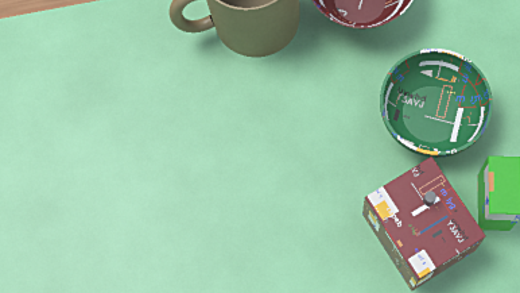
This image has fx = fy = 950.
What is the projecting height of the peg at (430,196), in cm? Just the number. 1.2
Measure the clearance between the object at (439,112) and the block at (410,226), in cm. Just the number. 0.7
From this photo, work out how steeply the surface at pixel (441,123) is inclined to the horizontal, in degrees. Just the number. 0
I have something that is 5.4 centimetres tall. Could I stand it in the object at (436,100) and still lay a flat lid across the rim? No
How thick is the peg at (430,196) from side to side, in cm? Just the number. 0.8
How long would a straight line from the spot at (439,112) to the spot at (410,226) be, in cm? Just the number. 11.3
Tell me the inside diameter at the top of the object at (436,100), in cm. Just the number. 7.8
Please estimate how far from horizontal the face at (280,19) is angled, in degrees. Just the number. 89
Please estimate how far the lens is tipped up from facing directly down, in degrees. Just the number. 17
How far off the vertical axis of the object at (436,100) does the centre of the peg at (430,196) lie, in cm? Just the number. 8.0
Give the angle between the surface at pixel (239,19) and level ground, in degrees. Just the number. 90
